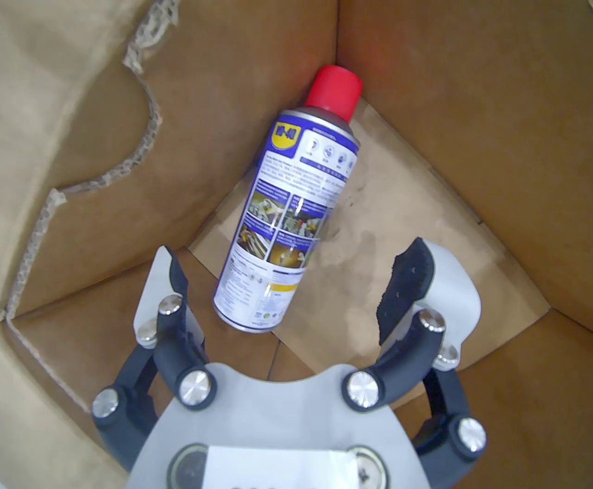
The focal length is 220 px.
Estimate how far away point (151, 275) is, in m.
0.099
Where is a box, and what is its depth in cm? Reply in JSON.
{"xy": [463, 115], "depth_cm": 10.0}
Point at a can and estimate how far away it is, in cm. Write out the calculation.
Location: (283, 217)
Edge pixels: (232, 328), (347, 70)
Apparent span = √((347 - 232)² + (328 - 70)²) = 282 px
True span ≈ 19.8 cm
Depth = focal length × true span / apparent span = 220 × 19.8 / 282 = 15.4 cm
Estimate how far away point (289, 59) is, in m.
0.110
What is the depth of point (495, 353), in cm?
19.7
